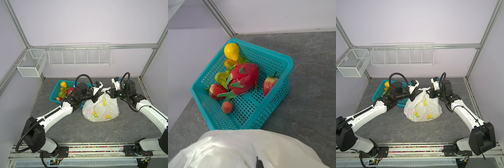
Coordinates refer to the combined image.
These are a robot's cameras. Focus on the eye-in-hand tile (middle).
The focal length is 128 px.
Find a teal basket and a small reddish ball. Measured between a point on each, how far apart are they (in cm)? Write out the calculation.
Teal basket: pixel (288, 63), depth ~ 30.7 cm
Small reddish ball: pixel (227, 107), depth ~ 46.2 cm
Offset in the image plane ~ 20.9 cm
Depth offset = 46.2 - 30.7 = 15.5 cm
Distance = sqrt(offset in the image plane**2 + depth offset**2) = sqrt(20.9**2 + 15.5**2) = 26.0 cm
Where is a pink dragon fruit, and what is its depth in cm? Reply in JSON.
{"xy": [245, 77], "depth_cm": 41.6}
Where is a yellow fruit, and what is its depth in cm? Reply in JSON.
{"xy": [231, 51], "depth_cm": 48.2}
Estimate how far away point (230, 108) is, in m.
0.468
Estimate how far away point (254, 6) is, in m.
0.551
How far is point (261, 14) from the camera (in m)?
0.561
